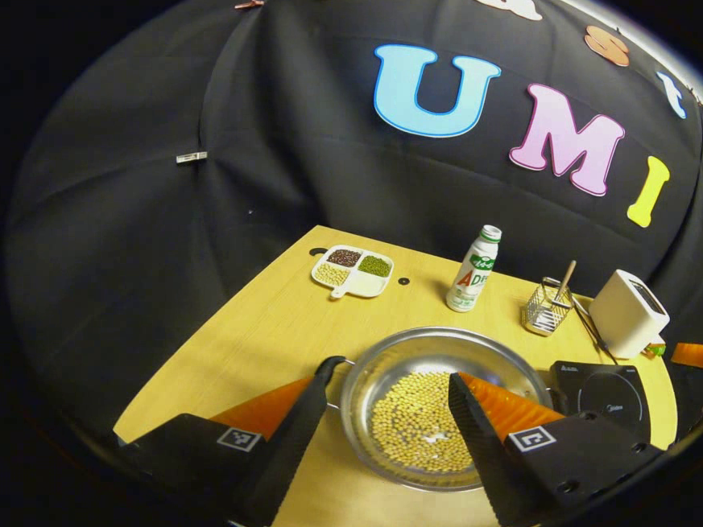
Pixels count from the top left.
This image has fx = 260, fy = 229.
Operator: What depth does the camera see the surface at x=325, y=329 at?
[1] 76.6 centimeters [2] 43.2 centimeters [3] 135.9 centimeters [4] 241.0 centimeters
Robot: 2
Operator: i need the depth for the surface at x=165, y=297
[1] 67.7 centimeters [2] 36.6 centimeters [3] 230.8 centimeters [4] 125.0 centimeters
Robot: 1
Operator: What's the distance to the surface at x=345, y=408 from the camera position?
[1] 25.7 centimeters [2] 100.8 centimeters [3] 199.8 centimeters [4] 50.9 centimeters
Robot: 1
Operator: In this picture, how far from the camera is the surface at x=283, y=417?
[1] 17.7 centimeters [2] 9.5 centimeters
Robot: 2
